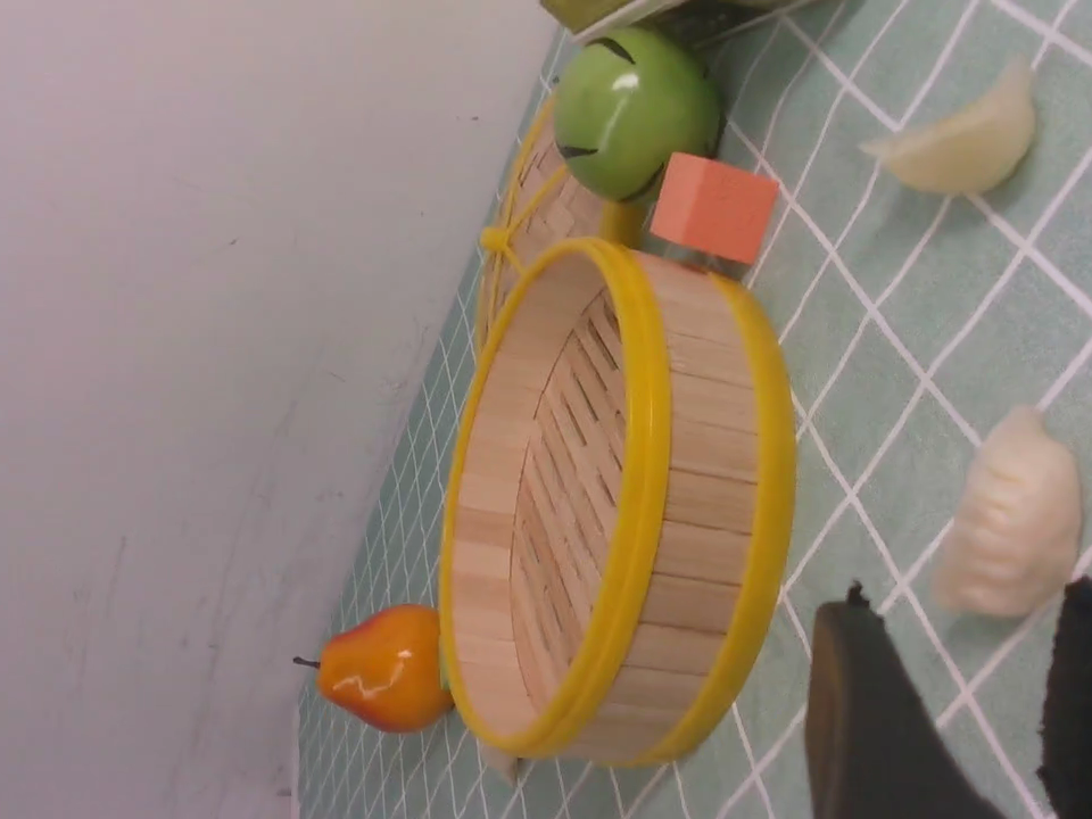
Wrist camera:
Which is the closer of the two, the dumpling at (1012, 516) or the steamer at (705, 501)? The dumpling is closest.
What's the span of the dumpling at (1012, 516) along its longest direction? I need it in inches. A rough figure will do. 2 in end to end.
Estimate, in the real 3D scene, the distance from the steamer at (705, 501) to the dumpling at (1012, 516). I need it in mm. Best guess: 123 mm.
